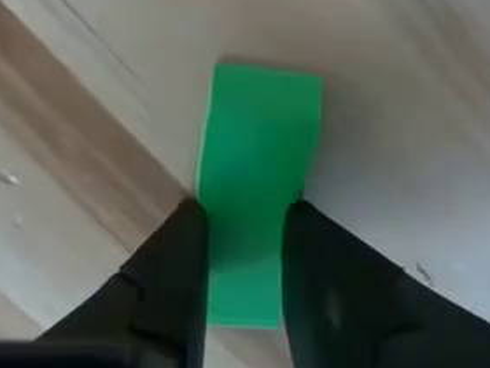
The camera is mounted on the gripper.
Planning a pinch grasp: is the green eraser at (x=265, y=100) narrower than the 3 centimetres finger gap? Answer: yep
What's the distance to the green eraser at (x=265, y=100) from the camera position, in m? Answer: 0.097 metres
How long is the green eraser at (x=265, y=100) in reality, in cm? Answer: 4.9 centimetres
